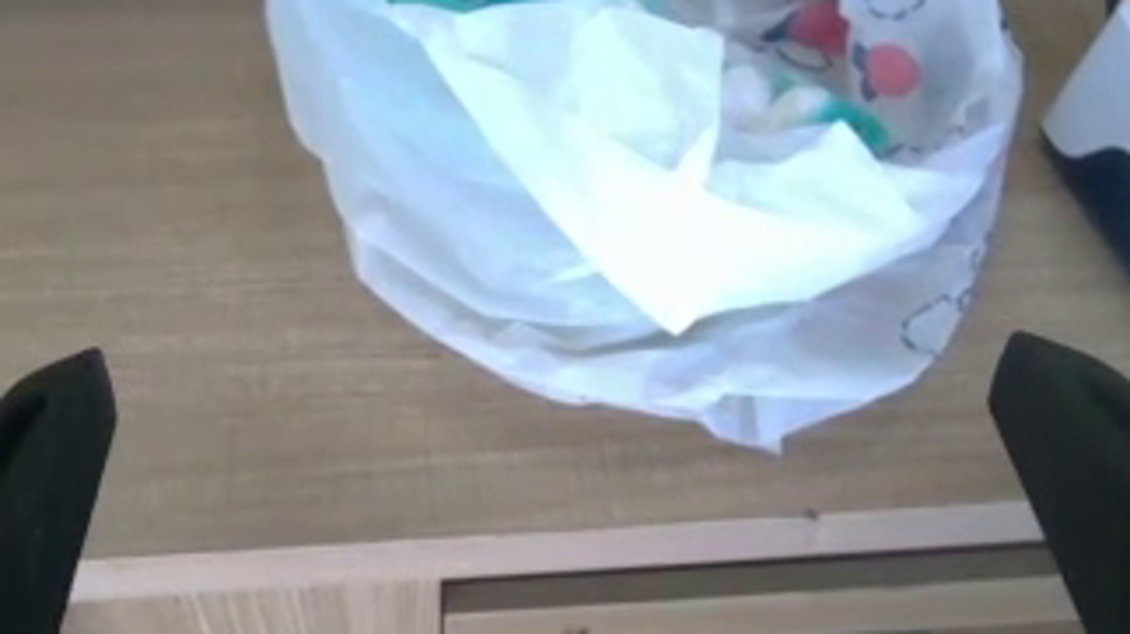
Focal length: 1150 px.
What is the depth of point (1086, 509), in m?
0.110
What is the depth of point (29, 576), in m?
0.105
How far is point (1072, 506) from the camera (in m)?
0.113
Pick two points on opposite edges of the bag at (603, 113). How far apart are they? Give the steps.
Physical size ≈ 25.8 cm
Edge pixels: (288, 113), (1016, 113)
Size in the image = 1016 - 288 = 728 px
